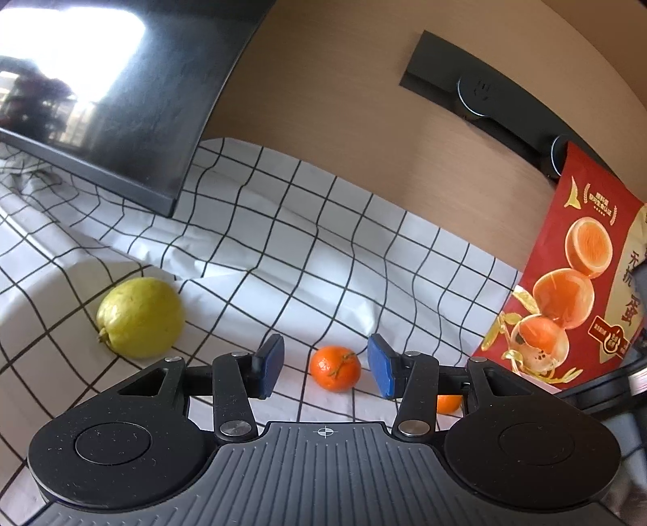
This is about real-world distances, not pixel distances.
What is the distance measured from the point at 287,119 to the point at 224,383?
322 millimetres

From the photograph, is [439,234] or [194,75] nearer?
[194,75]

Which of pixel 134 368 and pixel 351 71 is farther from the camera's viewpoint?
pixel 351 71

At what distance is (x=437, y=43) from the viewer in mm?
272

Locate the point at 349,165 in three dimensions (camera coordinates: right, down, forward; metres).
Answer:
(0.030, -0.118, 0.339)

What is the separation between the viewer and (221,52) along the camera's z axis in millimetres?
190

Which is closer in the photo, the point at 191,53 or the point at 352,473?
the point at 352,473

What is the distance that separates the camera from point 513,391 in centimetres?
7.0

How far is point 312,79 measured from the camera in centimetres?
31.0

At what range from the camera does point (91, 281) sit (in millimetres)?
180

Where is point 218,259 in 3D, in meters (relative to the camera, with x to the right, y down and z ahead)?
(-0.108, -0.007, 0.299)

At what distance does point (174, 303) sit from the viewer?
7.74 inches

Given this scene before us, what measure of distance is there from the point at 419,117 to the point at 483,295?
245 millimetres

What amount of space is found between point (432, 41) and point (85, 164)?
0.40 m

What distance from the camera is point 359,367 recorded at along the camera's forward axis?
0.825 ft

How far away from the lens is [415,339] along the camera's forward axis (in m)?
0.33

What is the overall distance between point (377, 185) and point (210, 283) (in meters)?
0.22

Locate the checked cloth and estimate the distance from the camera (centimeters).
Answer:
(259, 227), 31.1 centimeters
